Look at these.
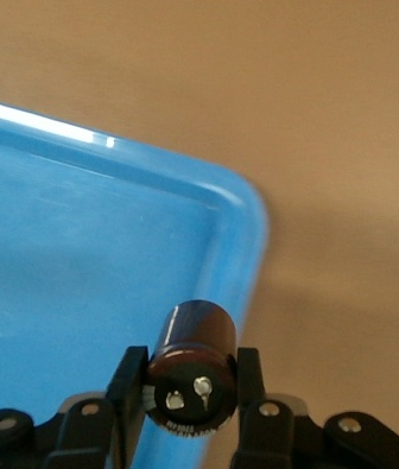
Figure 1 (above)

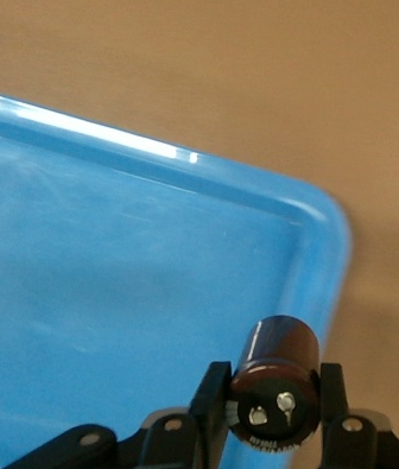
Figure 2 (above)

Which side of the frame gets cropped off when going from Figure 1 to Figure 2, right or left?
right

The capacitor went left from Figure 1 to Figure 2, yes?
no

